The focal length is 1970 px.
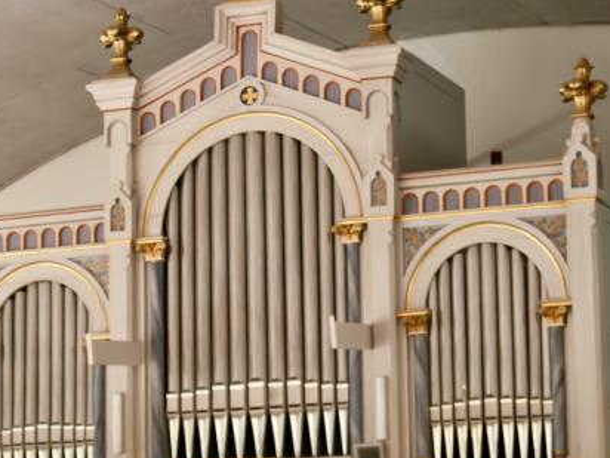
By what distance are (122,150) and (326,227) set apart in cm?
169

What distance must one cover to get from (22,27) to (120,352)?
12.9 ft

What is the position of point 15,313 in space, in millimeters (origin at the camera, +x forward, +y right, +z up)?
(14395, -2118, -618)

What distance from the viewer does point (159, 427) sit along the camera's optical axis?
13.7 meters

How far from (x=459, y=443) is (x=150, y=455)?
2.24m

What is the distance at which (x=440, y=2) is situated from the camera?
55.6ft

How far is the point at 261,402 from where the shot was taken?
13.4 m

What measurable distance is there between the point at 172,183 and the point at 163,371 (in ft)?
4.41

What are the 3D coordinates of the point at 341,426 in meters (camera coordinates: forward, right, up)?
(13.24, 0.24, -1.33)

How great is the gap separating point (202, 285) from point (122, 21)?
6.89ft

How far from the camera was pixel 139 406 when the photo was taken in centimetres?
1378

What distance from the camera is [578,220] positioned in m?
12.8

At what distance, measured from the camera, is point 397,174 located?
13.4 metres

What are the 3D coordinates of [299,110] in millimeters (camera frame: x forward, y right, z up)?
(13733, -36, 827)

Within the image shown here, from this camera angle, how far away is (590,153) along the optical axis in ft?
42.1

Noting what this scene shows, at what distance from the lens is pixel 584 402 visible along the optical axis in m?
12.6

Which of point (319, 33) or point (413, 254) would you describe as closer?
point (413, 254)

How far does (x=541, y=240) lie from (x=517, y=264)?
0.75 ft

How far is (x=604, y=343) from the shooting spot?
501 inches

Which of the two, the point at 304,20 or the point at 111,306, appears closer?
the point at 111,306

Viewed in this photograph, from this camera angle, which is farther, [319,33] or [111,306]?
[319,33]
